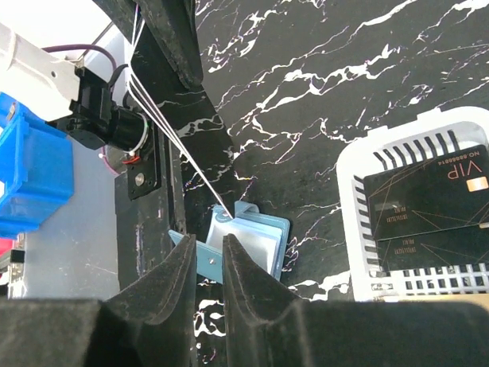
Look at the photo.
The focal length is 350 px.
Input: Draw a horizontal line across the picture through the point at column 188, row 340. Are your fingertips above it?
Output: yes
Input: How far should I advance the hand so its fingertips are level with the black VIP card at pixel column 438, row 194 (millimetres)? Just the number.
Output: 78
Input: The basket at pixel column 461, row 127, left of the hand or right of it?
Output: right
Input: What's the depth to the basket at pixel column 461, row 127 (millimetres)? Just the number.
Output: 236
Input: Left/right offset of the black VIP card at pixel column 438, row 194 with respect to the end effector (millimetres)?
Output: right: 168
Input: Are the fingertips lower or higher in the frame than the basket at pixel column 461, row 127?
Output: lower
